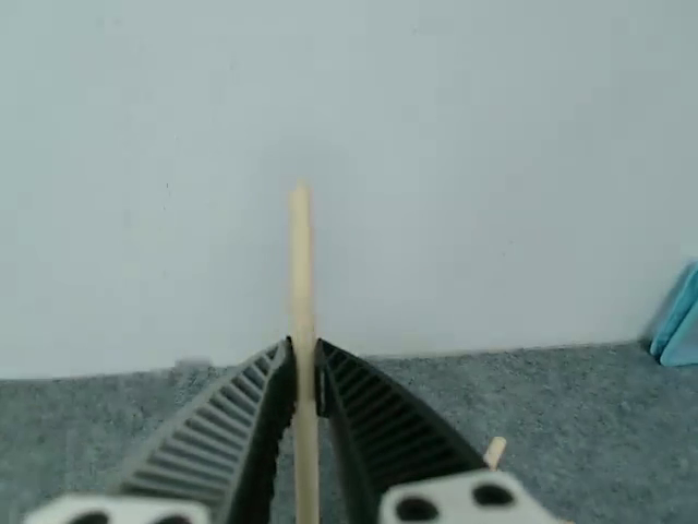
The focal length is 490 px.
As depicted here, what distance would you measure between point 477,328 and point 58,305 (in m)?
0.341

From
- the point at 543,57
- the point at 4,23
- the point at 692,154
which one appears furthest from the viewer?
the point at 692,154

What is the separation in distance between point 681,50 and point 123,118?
0.335 meters

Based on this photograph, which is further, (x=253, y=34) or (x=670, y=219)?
(x=670, y=219)

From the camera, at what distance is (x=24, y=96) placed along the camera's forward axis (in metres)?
0.249

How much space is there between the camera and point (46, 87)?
0.248 meters

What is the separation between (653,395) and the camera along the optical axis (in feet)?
1.388

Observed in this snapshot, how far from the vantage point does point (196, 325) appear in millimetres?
383

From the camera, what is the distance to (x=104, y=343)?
0.375 metres

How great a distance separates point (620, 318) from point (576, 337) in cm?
4.6

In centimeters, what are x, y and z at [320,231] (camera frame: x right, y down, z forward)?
(-1.9, -2.3, 34.4)

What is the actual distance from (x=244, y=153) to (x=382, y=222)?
0.109 metres

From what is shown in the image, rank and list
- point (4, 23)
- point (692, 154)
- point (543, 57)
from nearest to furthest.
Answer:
point (4, 23)
point (543, 57)
point (692, 154)

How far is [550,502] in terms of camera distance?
1.137ft

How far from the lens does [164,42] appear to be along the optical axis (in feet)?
0.801

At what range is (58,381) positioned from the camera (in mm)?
364

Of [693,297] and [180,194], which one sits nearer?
[180,194]

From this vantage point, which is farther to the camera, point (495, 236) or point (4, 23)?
point (495, 236)

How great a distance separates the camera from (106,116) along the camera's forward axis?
0.263 meters

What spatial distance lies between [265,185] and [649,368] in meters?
0.377

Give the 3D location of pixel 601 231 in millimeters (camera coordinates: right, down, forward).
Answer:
(205, -26, 400)

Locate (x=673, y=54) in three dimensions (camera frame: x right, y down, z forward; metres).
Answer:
(0.203, -0.131, 0.306)

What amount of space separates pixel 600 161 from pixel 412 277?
0.158 metres
